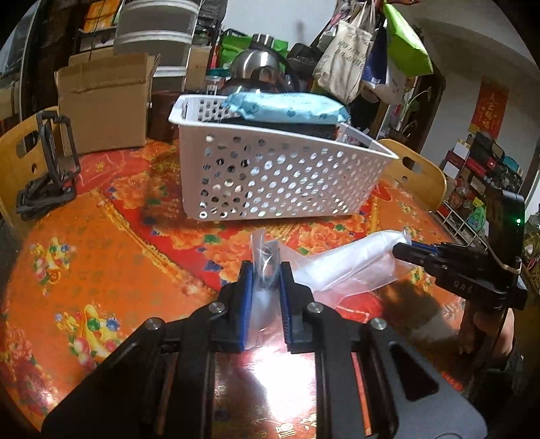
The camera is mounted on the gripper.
Range to point [242, 131] (m)?
Answer: ~0.164 meters
How far does point [375, 195] lie from the point of view of this shot (m)?
Answer: ~0.429 meters
Distance of point [294, 65] from the lens (m)?
Answer: ~1.031 meters
what is distance of point [291, 110] to the camera
I need it in m.
Answer: ~0.208 meters
